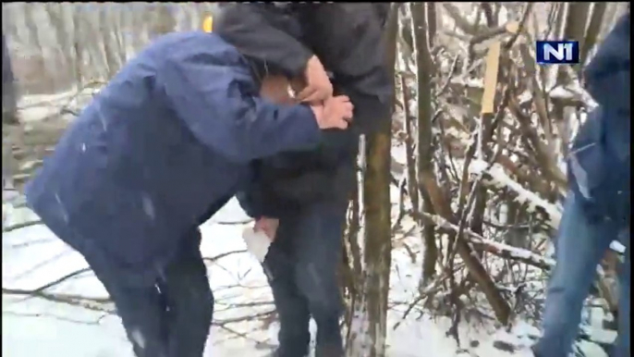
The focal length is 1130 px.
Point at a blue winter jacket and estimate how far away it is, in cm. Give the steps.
Position in the image: (162, 152)
Edge pixels: (56, 232), (256, 82)
Size in the image = √((256 − 56)² + (232 − 82)²) = 250 px
Real size ≈ 73.0 cm
Distance = focal length × real size ÷ size in the image = 1130 × 73.0 ÷ 250 = 330.0 cm
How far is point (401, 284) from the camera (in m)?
3.54
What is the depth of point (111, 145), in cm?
329.8
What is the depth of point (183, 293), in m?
3.48
